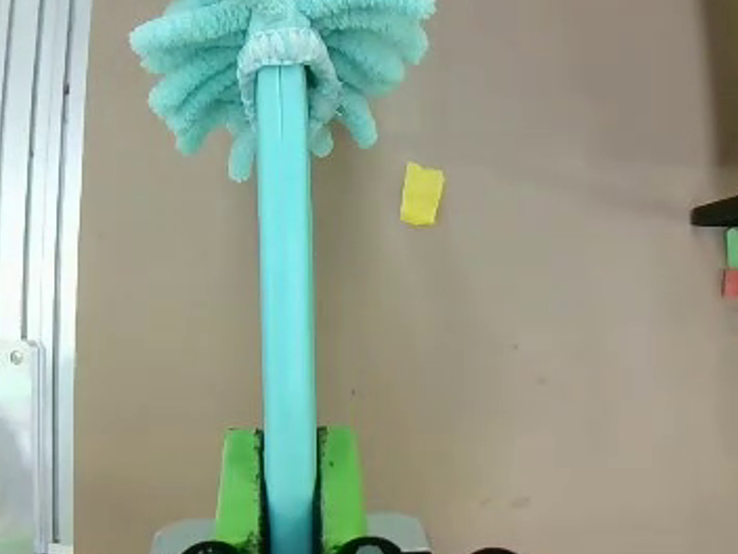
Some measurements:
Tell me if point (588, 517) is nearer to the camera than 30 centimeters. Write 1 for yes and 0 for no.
0
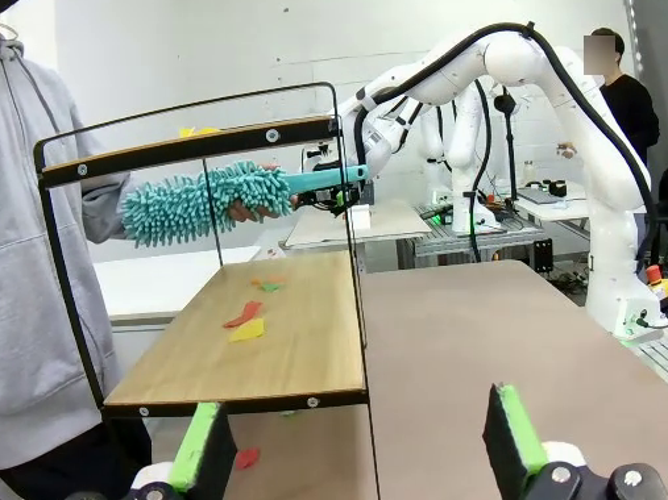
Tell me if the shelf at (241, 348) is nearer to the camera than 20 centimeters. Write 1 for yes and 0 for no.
0
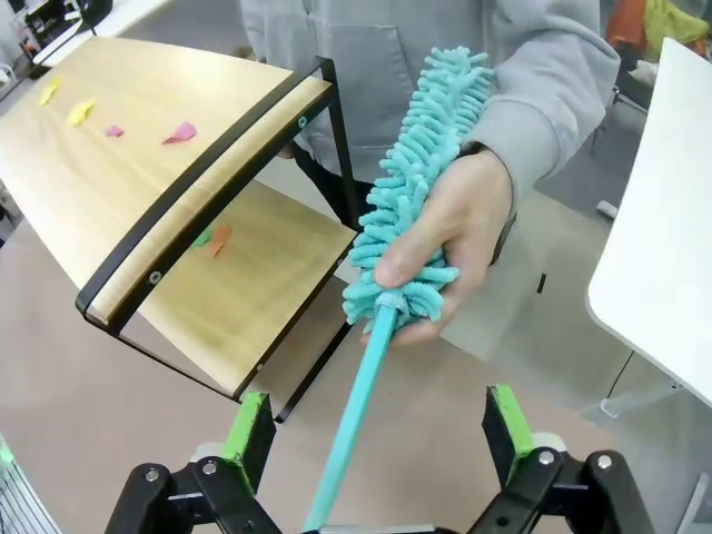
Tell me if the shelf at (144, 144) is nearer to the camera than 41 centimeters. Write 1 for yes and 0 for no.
1
